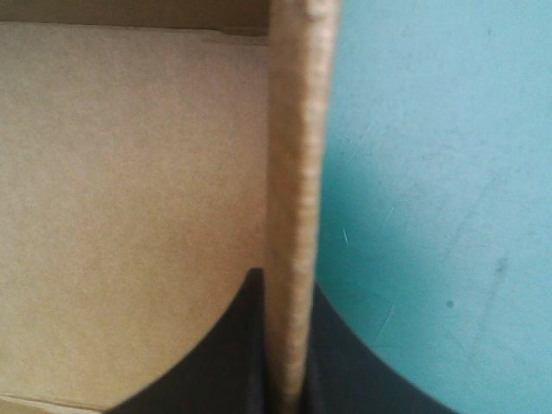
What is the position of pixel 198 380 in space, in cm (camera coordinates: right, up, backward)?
(-1.2, -3.0, -6.7)

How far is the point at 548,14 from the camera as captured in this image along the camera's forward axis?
0.265m

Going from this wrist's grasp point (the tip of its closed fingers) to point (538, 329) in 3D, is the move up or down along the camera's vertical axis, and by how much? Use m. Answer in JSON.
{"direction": "down", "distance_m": 0.053}

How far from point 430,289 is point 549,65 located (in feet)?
0.511

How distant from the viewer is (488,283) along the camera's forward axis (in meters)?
0.264

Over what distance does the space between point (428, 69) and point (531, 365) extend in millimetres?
192

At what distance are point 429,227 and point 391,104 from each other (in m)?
0.084

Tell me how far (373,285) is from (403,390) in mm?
222

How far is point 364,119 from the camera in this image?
289mm

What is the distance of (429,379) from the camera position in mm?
268

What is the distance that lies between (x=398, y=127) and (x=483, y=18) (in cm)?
8.5

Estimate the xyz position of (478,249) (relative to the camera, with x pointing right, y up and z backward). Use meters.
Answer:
(0.126, -0.039, -0.267)

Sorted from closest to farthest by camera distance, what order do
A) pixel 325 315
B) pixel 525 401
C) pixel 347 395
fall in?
pixel 347 395
pixel 325 315
pixel 525 401

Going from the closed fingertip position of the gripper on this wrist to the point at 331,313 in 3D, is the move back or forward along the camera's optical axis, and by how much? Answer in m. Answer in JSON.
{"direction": "back", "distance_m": 0.031}

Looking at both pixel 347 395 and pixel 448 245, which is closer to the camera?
pixel 347 395

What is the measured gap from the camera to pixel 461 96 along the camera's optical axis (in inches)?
10.82

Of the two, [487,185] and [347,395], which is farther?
[487,185]

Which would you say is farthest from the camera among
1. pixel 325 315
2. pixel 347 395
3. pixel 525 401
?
pixel 525 401

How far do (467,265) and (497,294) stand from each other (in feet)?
0.078

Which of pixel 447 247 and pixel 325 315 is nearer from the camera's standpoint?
pixel 325 315

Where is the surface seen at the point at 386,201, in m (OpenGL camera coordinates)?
(0.074, -0.010, -0.282)

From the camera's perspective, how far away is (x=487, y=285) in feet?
0.866

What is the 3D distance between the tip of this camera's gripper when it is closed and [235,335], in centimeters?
4.0

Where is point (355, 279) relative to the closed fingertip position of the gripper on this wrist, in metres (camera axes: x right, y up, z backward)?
(0.052, -0.030, -0.161)

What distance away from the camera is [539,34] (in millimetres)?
266

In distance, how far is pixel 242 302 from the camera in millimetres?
97

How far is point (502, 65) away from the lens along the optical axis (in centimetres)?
27.0
